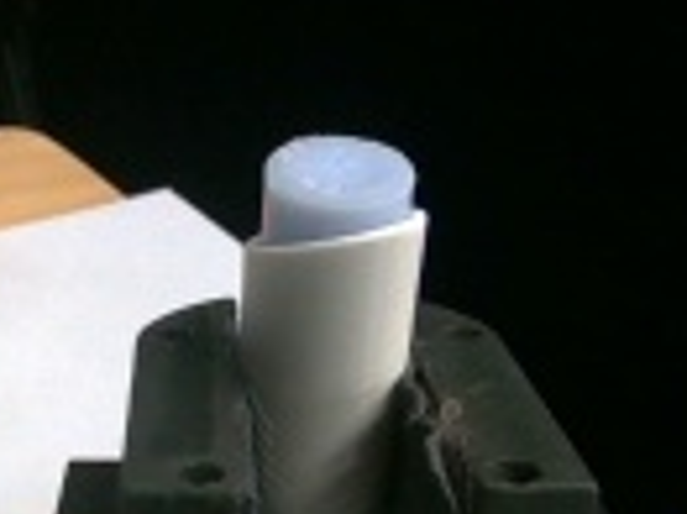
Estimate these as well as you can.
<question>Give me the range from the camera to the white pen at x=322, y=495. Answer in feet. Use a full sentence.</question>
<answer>The white pen at x=322, y=495 is at a depth of 0.3 feet.</answer>
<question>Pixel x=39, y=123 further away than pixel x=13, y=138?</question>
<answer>yep</answer>
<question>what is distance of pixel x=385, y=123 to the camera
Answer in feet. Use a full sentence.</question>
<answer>By my estimate, pixel x=385, y=123 is 4.2 feet from the camera.</answer>
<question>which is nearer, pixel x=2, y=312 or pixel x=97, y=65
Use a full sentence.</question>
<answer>Pixel x=2, y=312 and pixel x=97, y=65 differ in depth, and the closer of them is pixel x=2, y=312.</answer>
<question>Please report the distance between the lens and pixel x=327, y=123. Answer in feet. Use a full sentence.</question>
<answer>The depth of pixel x=327, y=123 is 4.3 feet.</answer>
